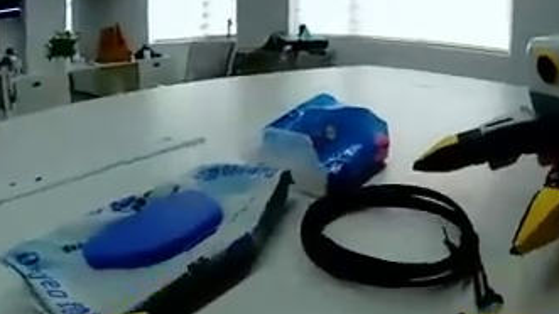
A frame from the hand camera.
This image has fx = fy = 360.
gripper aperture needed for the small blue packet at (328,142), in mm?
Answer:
102
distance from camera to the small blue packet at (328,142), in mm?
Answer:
337
